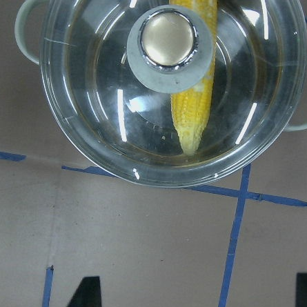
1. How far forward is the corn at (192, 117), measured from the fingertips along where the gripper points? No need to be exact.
About 0.19 m
